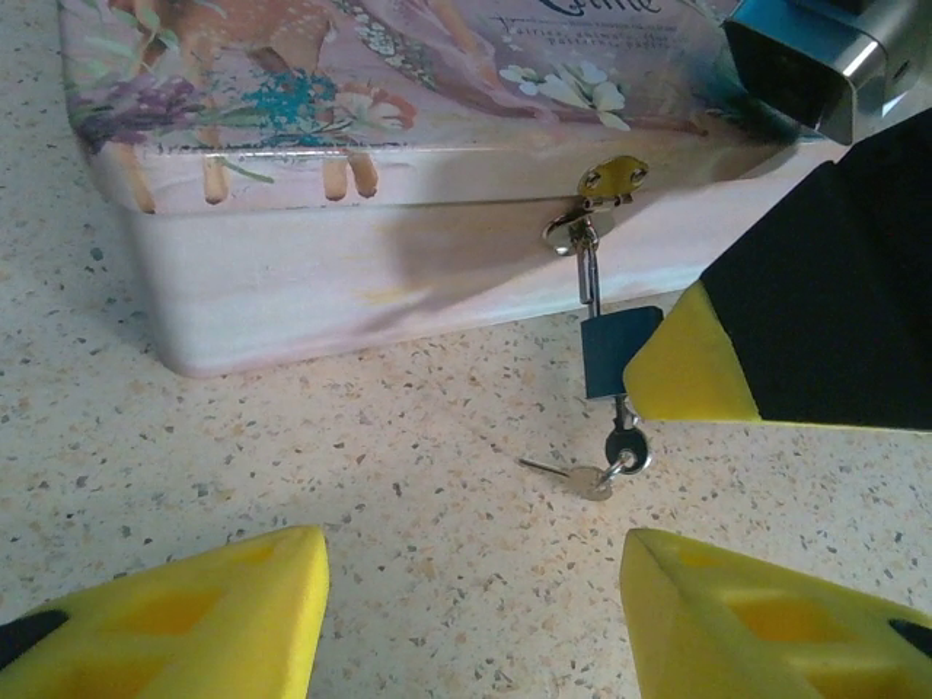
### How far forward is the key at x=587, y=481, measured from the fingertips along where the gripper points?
8.1 centimeters.

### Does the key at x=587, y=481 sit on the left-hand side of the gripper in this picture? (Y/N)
N.

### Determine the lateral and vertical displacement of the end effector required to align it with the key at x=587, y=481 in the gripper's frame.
3.8 centimeters to the right, 5.2 centimeters down.

